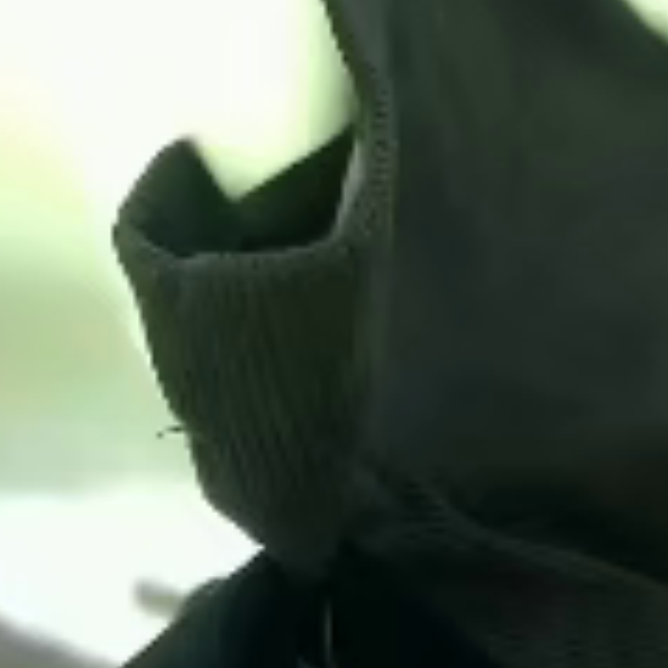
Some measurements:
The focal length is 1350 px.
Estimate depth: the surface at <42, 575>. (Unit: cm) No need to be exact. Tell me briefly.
The estimated depth of the surface at <42, 575> from the camera is 34 centimetres.
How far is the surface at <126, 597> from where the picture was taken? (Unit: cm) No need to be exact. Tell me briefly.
The distance between the lens and the surface at <126, 597> is 34 centimetres.
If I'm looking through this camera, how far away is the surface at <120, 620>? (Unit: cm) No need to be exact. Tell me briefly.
Along the camera's viewing axis, the surface at <120, 620> is 34 centimetres out.
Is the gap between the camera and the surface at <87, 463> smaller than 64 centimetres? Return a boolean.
True
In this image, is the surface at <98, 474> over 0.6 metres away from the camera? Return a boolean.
False
